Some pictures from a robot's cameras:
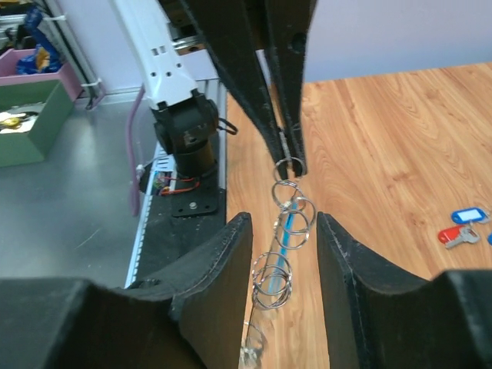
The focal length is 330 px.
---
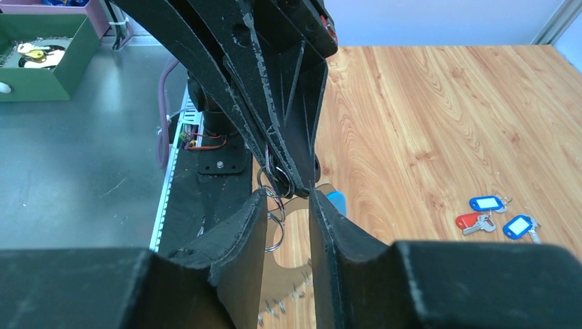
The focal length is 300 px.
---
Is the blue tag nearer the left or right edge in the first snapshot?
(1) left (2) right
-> 2
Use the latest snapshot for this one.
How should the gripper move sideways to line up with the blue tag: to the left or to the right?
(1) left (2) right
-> 2
